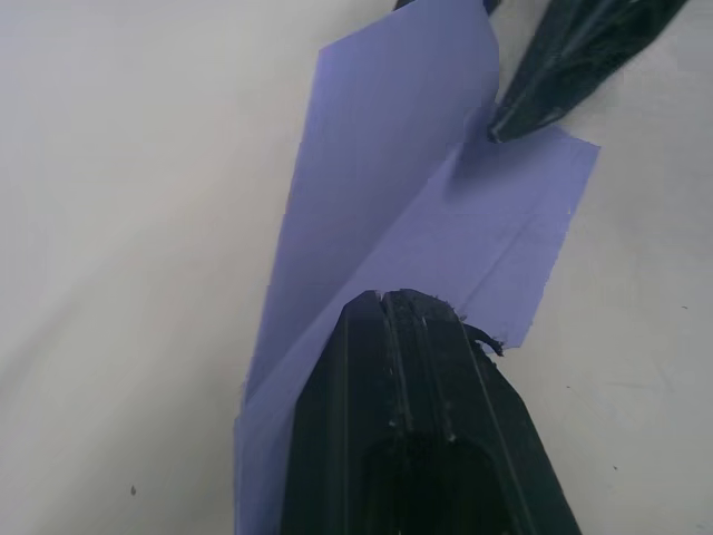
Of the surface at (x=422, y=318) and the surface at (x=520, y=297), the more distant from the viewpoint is the surface at (x=520, y=297).
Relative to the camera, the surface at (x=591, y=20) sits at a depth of 3 inches.
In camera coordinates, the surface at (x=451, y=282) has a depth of 4 inches.
